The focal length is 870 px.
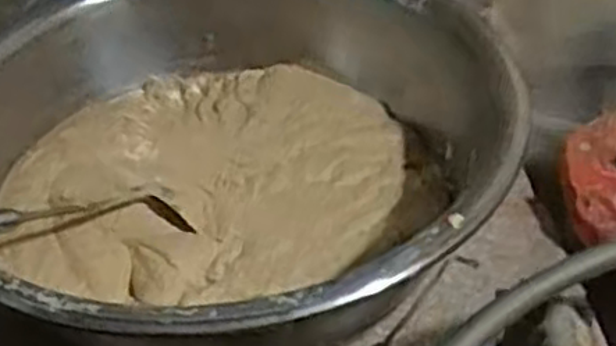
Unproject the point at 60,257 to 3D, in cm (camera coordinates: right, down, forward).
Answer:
(-25.0, 8.6, 87.0)

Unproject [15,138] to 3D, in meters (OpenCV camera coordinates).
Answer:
(-0.345, -0.041, 1.007)

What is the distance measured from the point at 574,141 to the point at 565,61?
7.76 inches

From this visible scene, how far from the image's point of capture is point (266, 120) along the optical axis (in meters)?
1.03

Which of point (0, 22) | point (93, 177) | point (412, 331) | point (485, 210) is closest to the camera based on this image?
point (485, 210)

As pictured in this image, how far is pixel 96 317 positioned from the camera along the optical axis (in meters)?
0.64

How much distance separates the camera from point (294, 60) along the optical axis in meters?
1.14

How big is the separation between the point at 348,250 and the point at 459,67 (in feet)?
0.91

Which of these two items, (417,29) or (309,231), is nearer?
(309,231)

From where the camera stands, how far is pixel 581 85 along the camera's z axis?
1.18m

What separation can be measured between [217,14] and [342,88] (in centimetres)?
18.9

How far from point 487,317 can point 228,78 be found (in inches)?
23.89

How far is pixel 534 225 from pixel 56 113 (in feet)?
1.88

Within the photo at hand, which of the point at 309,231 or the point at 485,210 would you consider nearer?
the point at 485,210

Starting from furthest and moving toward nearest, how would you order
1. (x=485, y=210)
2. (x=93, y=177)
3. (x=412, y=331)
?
(x=93, y=177) → (x=412, y=331) → (x=485, y=210)

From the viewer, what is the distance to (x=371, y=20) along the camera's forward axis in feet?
3.51

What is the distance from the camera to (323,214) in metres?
0.90

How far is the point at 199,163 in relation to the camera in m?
0.98

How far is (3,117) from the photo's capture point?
1009 millimetres

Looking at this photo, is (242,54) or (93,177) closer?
(93,177)

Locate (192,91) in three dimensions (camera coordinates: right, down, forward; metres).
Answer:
(-0.148, -0.105, 1.106)

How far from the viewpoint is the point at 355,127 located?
1025 millimetres

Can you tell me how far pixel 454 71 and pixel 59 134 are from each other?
472mm
